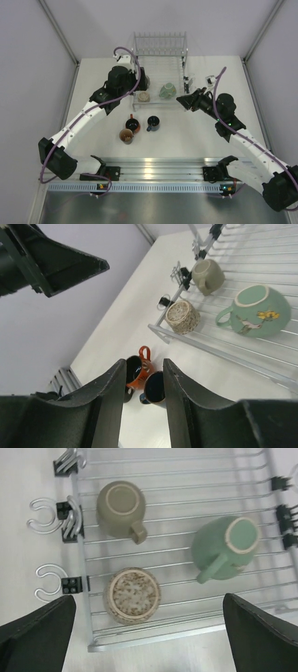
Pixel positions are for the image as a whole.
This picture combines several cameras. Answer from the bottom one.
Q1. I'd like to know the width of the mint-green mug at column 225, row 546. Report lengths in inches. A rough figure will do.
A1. Probably around 3 inches.

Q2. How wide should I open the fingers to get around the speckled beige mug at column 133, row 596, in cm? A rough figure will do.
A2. Something like 7 centimetres.

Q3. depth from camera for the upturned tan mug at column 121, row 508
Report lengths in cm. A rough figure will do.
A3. 31 centimetres.

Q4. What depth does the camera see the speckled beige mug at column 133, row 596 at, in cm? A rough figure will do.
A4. Around 31 centimetres.

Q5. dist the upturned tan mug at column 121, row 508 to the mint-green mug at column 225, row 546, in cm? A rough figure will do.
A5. That's roughly 13 centimetres.

